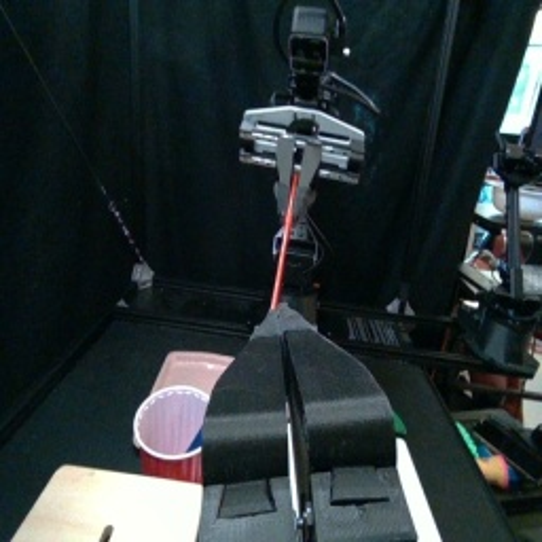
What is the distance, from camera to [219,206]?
95.0cm

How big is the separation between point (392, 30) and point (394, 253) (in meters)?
0.45

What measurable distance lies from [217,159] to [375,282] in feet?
1.78

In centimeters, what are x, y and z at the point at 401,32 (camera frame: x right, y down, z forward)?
(33.4, -47.1, 83.1)

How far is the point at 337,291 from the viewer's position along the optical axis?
1.01 meters

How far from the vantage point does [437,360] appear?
763 mm

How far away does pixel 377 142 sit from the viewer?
35.27 inches

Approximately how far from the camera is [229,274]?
997 millimetres

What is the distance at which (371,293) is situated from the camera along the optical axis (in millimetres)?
1003

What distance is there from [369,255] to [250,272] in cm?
35.7

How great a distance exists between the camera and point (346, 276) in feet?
3.26

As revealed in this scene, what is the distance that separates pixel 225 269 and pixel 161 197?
9.58 inches

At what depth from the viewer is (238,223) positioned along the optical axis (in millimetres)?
959

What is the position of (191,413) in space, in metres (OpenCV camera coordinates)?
(-0.107, 0.138, 0.438)

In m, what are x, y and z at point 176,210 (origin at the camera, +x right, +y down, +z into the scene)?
(-0.279, -0.146, 0.962)

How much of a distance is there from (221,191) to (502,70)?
766mm

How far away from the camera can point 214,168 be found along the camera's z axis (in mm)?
926

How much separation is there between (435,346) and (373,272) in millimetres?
229
